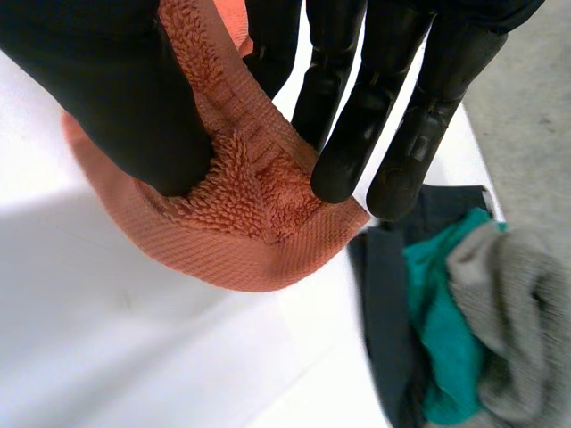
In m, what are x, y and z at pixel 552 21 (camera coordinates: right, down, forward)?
(0.406, -0.285, 0.524)

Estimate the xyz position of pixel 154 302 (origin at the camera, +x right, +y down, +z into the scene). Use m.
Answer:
(-0.086, 0.062, 0.236)

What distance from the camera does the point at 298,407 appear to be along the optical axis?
0.928 ft

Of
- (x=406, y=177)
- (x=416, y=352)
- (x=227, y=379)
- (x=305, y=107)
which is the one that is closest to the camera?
(x=406, y=177)

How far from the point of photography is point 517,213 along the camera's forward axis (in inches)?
24.92

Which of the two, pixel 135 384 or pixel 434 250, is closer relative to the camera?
pixel 135 384

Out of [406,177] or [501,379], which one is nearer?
[406,177]

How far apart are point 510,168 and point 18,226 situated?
704 millimetres

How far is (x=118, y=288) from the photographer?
224 mm

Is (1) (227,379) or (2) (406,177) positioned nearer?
(2) (406,177)

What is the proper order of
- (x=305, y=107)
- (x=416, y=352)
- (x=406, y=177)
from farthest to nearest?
(x=416, y=352)
(x=305, y=107)
(x=406, y=177)

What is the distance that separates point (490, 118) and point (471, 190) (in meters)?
0.26

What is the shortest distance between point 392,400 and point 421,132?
308 millimetres

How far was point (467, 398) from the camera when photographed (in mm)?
294

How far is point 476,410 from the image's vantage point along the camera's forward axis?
0.30 m

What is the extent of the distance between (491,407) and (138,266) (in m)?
0.30

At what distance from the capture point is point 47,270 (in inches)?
8.05

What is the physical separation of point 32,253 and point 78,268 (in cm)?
2.5

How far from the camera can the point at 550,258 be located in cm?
25.0

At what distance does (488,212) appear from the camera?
0.45 m

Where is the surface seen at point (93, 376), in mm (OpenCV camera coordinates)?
(-112, 98, 206)

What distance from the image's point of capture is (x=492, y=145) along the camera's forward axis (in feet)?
2.07

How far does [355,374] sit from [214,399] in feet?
0.47
